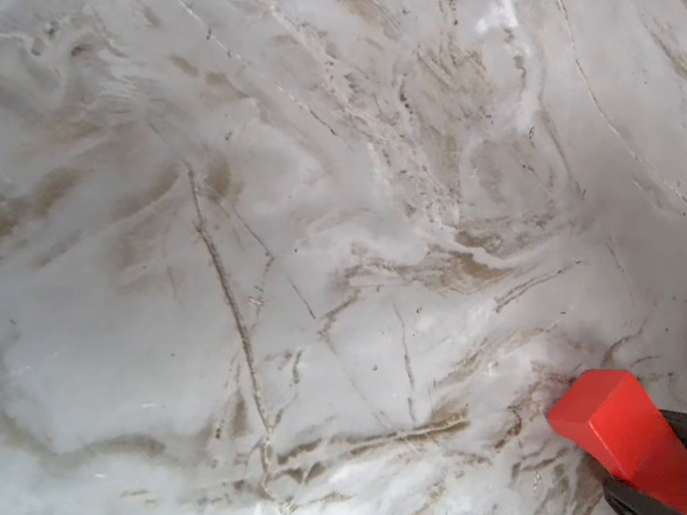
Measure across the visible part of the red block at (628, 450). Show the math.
Actual span ≈ 3.2 cm
Edge pixels: (610, 474), (659, 410)
Apparent span = √((659 − 610)² + (474 − 410)²) = 81 px
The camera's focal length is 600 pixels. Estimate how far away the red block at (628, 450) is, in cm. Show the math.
Distance from the camera = focal length × actual span ÷ apparent span = 600 × 3.2 ÷ 81 = 23.7 cm
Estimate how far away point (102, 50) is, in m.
0.204
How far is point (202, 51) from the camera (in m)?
0.219
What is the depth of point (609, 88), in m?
0.306
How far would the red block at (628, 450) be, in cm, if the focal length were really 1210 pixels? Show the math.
Distance from the camera = focal length × actual span ÷ apparent span = 1210 × 3.2 ÷ 81 = 47.8 cm
